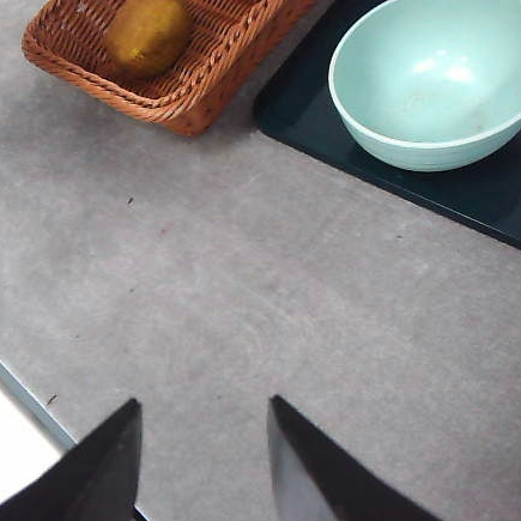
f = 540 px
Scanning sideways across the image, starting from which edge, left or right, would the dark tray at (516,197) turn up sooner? right
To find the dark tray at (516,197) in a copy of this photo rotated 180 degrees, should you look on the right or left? left
